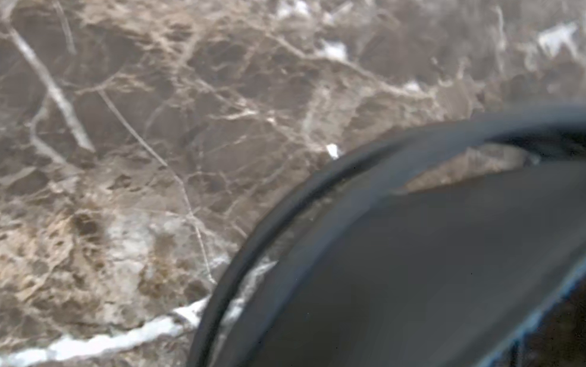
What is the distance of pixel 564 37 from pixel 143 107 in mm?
169

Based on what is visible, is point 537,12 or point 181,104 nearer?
point 181,104

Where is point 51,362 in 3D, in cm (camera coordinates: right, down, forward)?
(-7.2, 5.0, 10.7)

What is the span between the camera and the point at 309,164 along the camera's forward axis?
14.2 centimetres

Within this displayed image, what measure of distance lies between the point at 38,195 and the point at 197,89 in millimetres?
59

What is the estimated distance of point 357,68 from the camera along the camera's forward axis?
15.0cm

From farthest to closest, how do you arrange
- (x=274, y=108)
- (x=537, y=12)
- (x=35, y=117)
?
1. (x=537, y=12)
2. (x=274, y=108)
3. (x=35, y=117)

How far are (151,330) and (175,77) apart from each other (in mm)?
76

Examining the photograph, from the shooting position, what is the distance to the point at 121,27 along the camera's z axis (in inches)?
4.72

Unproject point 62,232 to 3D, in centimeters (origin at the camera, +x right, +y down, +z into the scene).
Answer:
(-7.0, 1.4, 11.0)

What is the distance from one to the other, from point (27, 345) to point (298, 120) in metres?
0.108

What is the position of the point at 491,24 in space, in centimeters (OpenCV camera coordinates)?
(7.4, -5.7, 17.3)

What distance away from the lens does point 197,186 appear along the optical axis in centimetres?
12.6

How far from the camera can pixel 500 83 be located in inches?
6.80

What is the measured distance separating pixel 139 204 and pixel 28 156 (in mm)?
36

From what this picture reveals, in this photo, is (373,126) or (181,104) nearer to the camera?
(181,104)

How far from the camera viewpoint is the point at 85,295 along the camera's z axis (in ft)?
0.366

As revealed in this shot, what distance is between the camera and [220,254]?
128mm

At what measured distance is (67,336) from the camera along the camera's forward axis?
0.357ft

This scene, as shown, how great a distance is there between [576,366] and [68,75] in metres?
0.210

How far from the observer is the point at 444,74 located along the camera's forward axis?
0.164 metres

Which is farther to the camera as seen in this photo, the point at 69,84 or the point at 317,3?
the point at 317,3

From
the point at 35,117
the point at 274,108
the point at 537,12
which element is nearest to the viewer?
the point at 35,117
